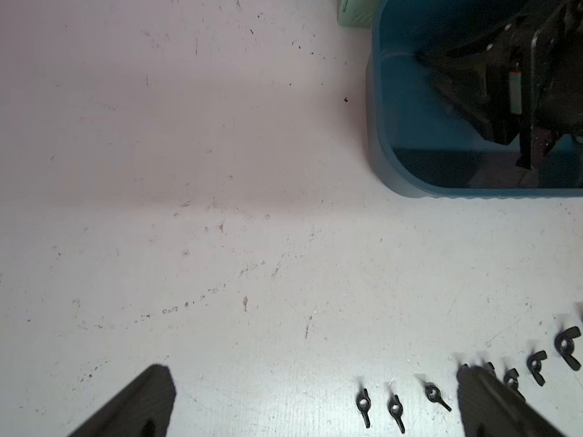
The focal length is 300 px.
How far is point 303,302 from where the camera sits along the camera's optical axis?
0.26 metres

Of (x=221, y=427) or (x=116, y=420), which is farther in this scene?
(x=221, y=427)

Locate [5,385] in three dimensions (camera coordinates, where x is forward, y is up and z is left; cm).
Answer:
(24.8, -11.8, 21.4)

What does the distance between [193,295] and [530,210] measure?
0.31 meters

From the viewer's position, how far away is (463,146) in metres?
0.27

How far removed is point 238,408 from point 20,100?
301 millimetres

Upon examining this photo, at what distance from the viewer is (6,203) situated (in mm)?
262

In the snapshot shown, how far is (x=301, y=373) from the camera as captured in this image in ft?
0.83

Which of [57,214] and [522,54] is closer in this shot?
[522,54]

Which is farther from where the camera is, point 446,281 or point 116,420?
point 446,281

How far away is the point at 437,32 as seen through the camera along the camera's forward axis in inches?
10.31

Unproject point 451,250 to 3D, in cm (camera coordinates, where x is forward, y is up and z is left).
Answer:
(26.5, -2.7, -14.5)

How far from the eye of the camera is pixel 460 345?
0.843ft

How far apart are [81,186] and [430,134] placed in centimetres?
30.7

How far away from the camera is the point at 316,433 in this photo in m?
0.25

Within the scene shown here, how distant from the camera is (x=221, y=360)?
0.25m

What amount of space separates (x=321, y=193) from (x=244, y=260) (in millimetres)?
86

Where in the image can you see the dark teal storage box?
(376, 133)
